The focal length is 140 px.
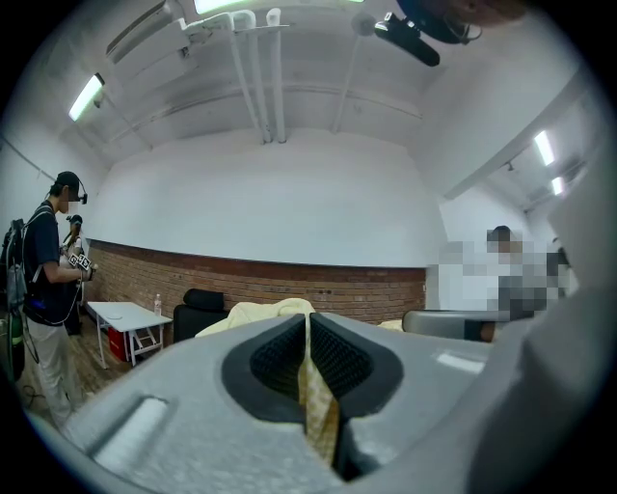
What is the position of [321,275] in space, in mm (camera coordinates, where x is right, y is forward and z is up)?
(116, 1238, -272)

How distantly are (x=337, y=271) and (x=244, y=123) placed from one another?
2.048 meters

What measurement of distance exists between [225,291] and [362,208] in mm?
1465

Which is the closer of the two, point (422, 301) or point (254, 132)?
point (422, 301)

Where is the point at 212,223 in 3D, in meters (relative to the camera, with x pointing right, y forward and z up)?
(-0.870, 1.179, 0.189)

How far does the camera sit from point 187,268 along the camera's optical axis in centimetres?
117.1

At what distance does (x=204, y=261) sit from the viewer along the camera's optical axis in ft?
3.938

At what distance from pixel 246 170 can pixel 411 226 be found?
1770 millimetres

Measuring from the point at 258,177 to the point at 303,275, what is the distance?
1031mm

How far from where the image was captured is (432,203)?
1.235 metres

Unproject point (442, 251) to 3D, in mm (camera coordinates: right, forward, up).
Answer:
(1296, 1101, -69)

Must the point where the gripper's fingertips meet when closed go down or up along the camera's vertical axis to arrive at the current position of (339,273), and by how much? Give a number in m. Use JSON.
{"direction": "down", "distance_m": 0.206}

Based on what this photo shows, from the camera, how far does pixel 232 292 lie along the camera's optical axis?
1154mm

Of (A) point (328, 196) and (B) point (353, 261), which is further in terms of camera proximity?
(A) point (328, 196)

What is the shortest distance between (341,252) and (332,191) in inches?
22.89

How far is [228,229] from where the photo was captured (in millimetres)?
1176

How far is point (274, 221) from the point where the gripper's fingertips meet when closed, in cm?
117.1

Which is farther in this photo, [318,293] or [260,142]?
[260,142]

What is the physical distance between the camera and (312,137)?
4.864ft

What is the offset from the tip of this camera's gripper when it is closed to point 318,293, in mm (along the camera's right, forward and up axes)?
(81, 1088, -370)

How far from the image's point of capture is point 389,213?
130.2 centimetres

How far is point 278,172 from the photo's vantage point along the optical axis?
1334 millimetres

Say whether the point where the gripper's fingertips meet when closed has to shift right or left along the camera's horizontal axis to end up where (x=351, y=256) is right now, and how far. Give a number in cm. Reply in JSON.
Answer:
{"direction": "right", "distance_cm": 35.4}

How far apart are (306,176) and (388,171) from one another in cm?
96.5

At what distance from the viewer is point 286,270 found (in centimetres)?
123.2
